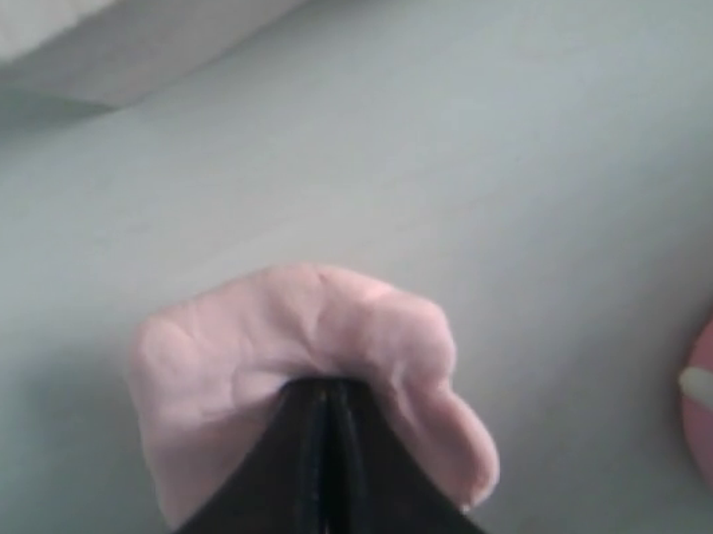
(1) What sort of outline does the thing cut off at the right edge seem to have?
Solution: Curved, rounded edge
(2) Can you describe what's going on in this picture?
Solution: A dark gripper reaches in from the bottom edge, over a soft, crumpled pink item lying on a plain grey-green surface. Part of a pale object shows at the top left, and a pink object with a whitish piece on it is cut off at the right edge. The picture is rather blurry.
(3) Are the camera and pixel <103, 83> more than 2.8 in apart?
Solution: yes
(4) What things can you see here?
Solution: I can see a crumpled pink cloth-like item, a dark gripper, a pale object at the top left, and part of a pink object with a whitish piece at the right, all on a grey-green surface.
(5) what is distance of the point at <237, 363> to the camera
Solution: Somewhere near 4.3 in.
